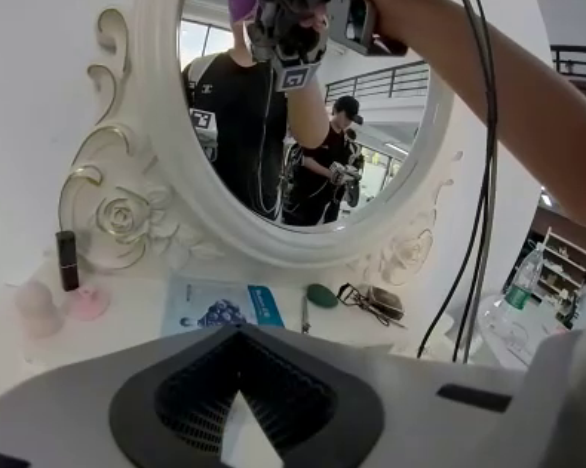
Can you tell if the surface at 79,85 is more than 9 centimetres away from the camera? Yes
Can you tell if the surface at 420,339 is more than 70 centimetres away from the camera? No
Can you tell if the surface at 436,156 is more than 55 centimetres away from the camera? No
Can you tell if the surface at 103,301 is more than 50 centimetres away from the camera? No
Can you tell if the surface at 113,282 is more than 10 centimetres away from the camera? Yes
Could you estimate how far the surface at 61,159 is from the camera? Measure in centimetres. 15.2 centimetres
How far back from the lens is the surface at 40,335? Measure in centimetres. 11.7 centimetres
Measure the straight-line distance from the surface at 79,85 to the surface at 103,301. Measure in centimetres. 24.4 centimetres
